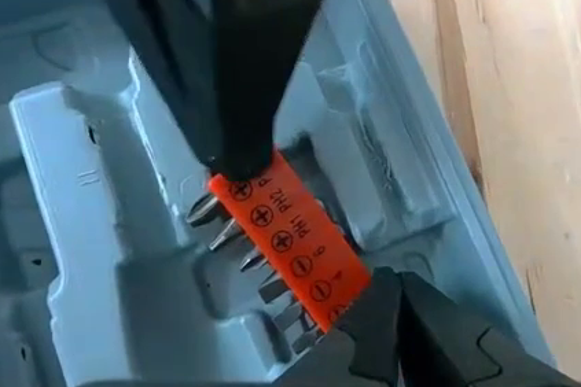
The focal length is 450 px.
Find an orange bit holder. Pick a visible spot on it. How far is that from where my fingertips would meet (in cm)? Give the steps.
Where the fingertips would meet: pixel (393, 287), depth ≈ 11.0 cm
Orange bit holder: pixel (295, 239), depth ≈ 10.4 cm
Forward = object depth - fingertip depth = 10.4 - 11.0 = -0.6 cm
Right of the fingertips ≈ -2.3 cm
Down from the fingertips ≈ -1.2 cm
Straight-line distance = √(forward² + right² + down²) = √((-0.6)² + (-2.3)² + (-1.2)²) = 2.7 cm
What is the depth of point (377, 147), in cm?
11.5
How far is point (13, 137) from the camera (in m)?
0.115
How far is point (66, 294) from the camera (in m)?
0.098
